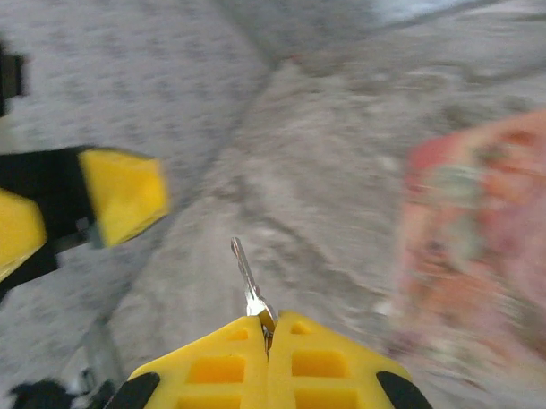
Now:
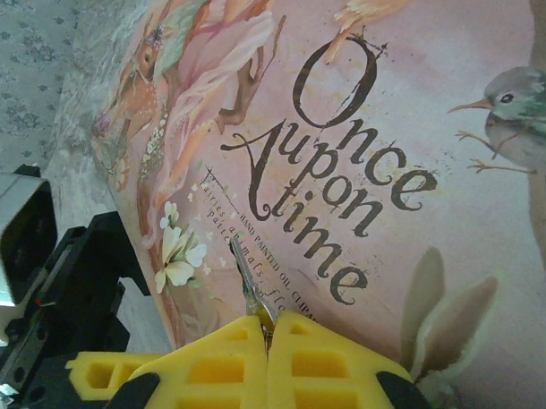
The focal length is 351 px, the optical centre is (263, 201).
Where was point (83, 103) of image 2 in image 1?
[238, 169]
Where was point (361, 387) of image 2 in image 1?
on the gripper
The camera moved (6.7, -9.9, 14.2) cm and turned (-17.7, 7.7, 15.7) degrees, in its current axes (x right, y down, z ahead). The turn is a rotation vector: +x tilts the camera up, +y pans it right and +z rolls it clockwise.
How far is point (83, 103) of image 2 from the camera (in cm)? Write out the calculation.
Same point in image 1: (238, 169)
Lens distortion: small
Corrected for the turn = (238, 169) rotated by (17.7, -7.7, -15.7) degrees = (162, 68)
Disparity in x = 162 - 83 = 79 px
Pixels from centre = 162 - 263 = -101 px
Depth = (focal length · move right - pixels from centre · move ahead) / disparity = (351 · 6.7 - (-101) · 14.2) / 79 = (2351.7 - (-1434.2)) / 79 = 3785.9 / 79 = 47.9 cm
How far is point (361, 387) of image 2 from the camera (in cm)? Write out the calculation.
Same point in image 1: it moves with the camera, so can't triangulate
Estimated depth ≈ 5.9 cm
